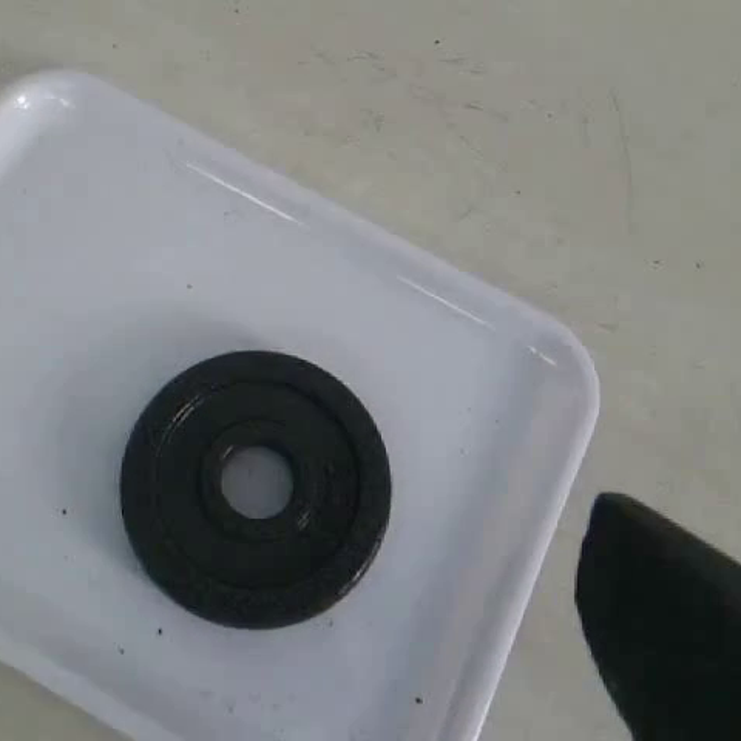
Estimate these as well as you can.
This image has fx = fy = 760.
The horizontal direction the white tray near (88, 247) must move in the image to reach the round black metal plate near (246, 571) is right.
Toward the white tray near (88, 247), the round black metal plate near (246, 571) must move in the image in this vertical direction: up.
